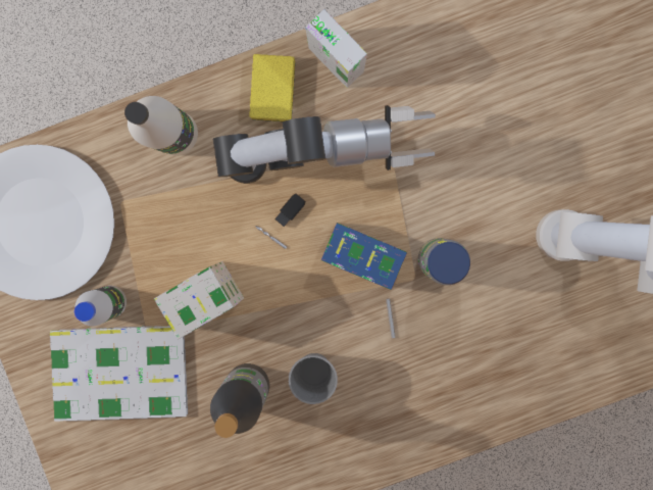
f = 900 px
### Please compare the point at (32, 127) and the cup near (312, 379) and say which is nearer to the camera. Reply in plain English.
It looks like the cup near (312, 379) is nearer.

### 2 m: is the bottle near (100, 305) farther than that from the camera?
Nope.

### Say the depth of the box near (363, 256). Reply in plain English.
1.45 m from the camera.

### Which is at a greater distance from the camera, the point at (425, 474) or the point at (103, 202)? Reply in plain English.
The farther one is the point at (425, 474).

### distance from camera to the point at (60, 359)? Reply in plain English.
Depth: 1.52 m.

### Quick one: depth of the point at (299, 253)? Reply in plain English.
Estimated at 1.52 m.

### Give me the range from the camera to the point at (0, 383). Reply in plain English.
Close to 2.21 m.

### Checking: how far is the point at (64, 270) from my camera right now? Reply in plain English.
Maybe 1.52 m.

